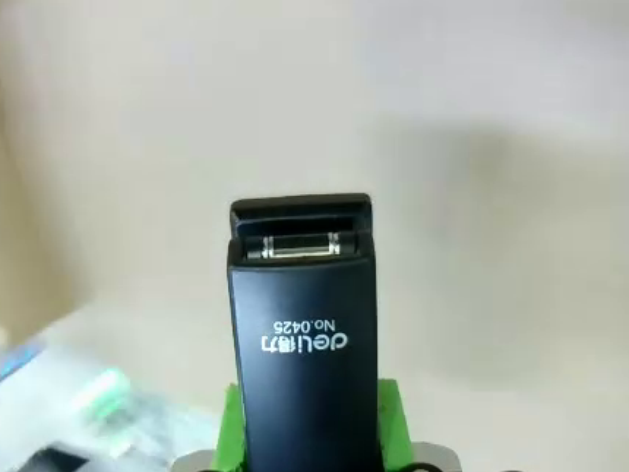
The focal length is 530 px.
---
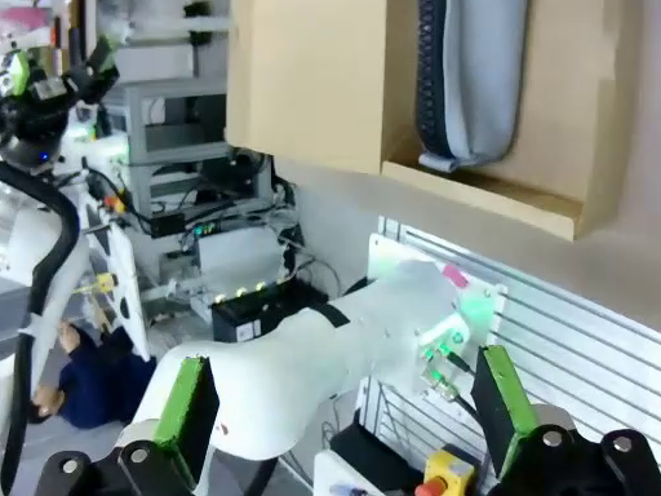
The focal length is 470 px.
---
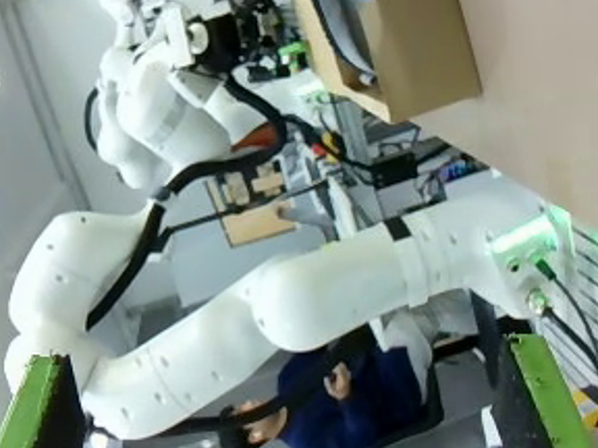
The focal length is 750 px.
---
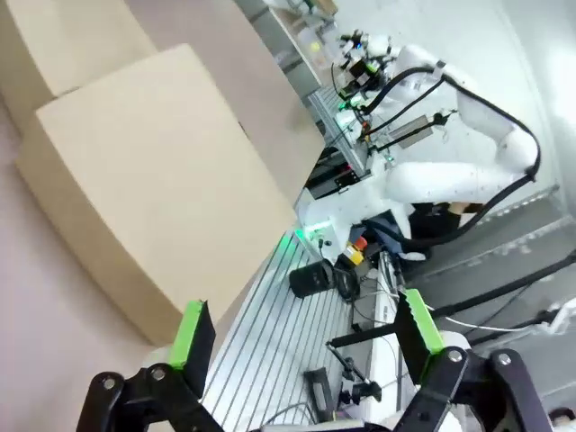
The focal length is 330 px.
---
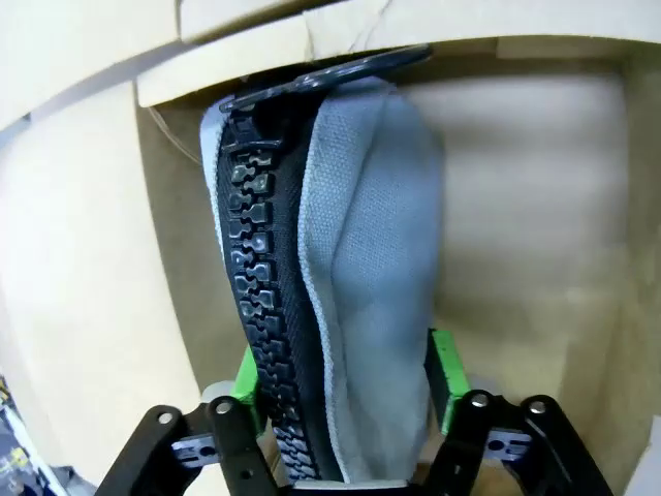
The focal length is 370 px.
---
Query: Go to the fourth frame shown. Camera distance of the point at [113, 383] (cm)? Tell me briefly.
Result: 8.5 cm or so.
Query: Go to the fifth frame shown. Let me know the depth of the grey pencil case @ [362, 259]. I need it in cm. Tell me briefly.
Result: I'd say 11.8 cm.
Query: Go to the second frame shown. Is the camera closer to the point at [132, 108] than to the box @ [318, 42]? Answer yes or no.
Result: no
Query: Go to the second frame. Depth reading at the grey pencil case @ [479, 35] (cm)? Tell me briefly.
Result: Estimated at 31.5 cm.
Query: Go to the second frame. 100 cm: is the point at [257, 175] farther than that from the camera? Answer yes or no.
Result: yes
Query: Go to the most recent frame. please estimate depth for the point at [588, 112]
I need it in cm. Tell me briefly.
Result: 12.9 cm from the camera.
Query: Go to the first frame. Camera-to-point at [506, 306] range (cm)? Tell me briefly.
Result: 22.8 cm.
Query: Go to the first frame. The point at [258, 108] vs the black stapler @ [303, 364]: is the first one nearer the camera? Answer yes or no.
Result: no
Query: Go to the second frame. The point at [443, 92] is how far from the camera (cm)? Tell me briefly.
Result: The point at [443, 92] sits about 32.1 cm away.
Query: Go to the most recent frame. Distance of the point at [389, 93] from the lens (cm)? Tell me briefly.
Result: Close to 10.7 cm.
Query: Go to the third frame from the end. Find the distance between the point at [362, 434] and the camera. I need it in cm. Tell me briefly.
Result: Close to 289.2 cm.
